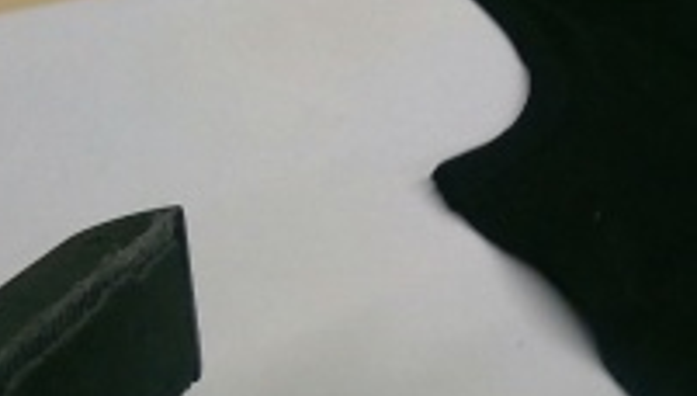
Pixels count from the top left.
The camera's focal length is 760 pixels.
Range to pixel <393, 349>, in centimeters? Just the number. 23.2
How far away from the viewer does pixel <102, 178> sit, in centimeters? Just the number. 28.6
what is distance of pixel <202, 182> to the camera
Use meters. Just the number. 0.284
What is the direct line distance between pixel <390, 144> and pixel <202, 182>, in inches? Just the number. 2.8
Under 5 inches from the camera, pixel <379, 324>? No
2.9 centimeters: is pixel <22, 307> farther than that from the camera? Yes
